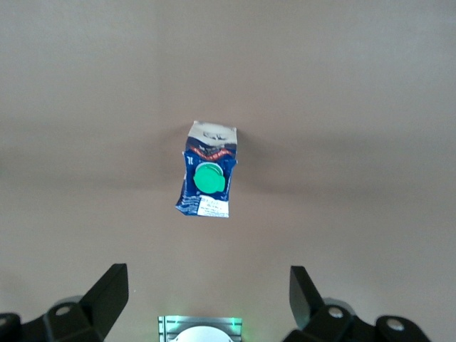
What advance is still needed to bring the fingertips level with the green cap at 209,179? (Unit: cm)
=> Around 14.6 cm forward.
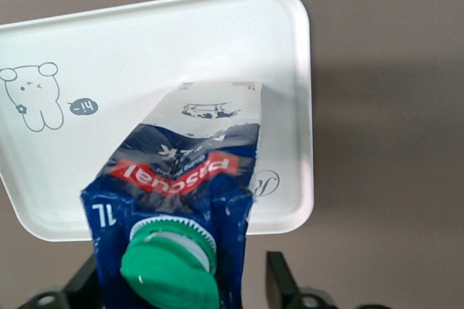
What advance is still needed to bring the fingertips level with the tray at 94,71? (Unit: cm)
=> Around 14.3 cm forward.
